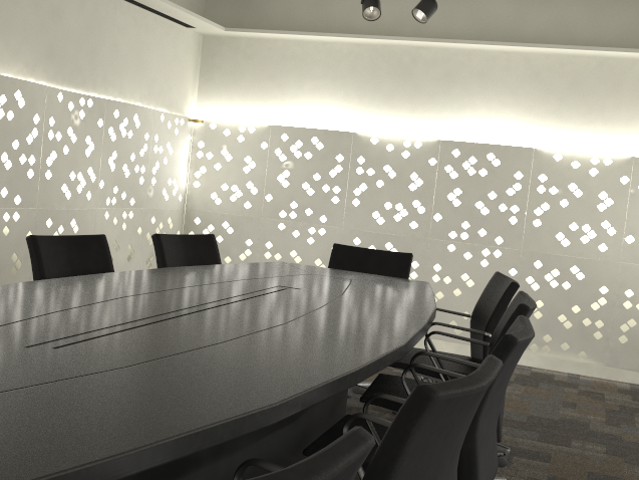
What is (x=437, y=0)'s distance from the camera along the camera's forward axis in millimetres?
5950

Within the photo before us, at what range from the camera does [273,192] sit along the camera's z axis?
6.20 m

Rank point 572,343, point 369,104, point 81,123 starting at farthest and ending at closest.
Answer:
point 369,104 > point 572,343 > point 81,123

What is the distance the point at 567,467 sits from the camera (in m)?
3.70

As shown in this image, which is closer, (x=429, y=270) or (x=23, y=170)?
(x=23, y=170)

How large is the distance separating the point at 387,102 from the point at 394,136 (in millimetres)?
275

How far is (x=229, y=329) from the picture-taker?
2333 millimetres

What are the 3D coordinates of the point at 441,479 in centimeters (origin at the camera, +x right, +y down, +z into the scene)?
(23, 45, 167)

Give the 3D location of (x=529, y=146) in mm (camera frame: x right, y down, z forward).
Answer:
(1359, -609, 5808)

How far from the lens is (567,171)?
5.62 metres

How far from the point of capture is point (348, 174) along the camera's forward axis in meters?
6.03

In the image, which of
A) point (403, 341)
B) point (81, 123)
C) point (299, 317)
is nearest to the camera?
point (403, 341)

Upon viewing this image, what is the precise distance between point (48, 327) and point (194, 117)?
454 cm

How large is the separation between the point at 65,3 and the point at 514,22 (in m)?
2.83

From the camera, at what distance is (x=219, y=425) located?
148cm

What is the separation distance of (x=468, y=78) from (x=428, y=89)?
27 centimetres

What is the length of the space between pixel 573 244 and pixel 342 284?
2.47m

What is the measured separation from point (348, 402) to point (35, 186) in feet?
6.53

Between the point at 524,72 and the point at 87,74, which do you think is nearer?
the point at 87,74

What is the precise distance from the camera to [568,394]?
5129 millimetres

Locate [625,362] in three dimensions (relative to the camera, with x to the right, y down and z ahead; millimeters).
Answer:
(1883, 750, 5531)

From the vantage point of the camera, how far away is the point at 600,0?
5645 millimetres

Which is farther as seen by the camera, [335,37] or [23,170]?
[335,37]
